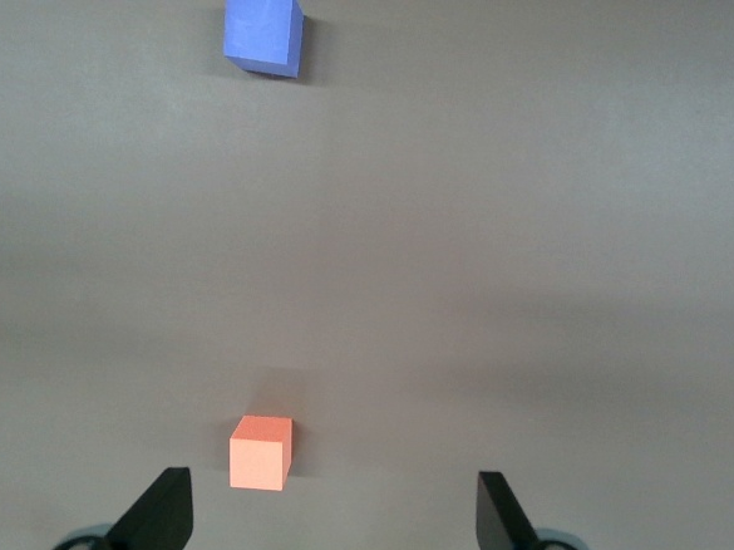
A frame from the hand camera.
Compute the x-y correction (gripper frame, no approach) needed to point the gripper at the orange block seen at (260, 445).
11.0 centimeters left, then 14.4 centimeters down
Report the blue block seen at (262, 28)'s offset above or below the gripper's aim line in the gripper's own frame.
27.5 centimeters up
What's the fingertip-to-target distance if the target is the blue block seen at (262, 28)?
around 42.0 centimeters
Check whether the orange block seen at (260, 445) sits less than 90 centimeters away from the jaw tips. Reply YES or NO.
YES
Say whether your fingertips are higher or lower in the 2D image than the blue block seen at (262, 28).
lower
